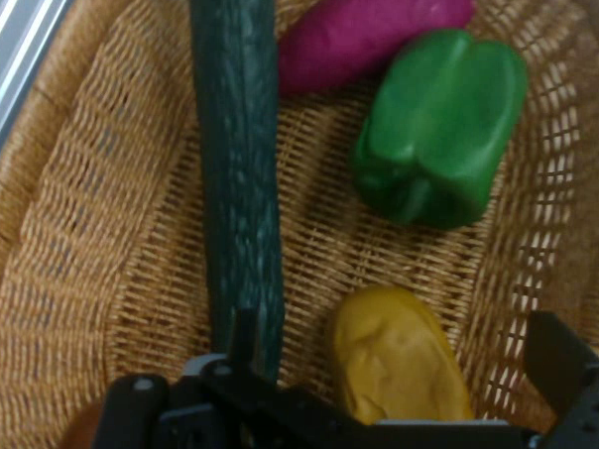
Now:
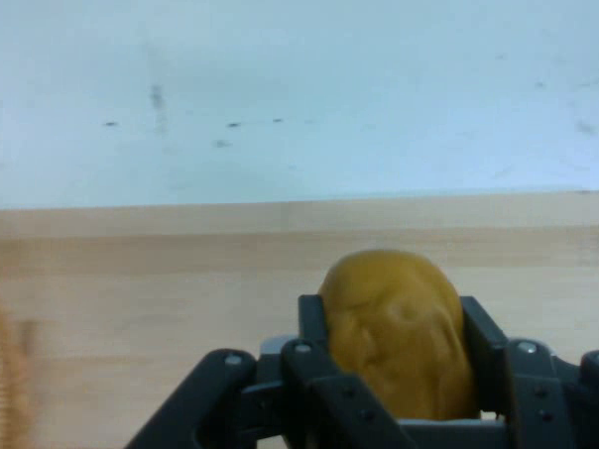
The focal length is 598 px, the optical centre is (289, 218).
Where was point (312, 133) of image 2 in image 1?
out of view
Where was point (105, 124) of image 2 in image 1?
out of view
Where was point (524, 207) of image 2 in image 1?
out of view
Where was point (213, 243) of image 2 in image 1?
out of view
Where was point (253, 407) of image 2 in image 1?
moved
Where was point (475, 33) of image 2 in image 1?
out of view
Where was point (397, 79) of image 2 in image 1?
out of view
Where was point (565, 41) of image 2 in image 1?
out of view
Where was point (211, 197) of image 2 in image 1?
out of view
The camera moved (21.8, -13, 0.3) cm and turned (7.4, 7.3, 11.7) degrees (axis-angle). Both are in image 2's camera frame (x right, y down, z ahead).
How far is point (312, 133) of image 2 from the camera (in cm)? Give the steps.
In image 1: out of view, so can't triangulate
Depth ≈ 39.6 cm
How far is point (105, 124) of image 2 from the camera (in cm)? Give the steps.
In image 1: out of view, so can't triangulate
Depth ≈ 40.9 cm
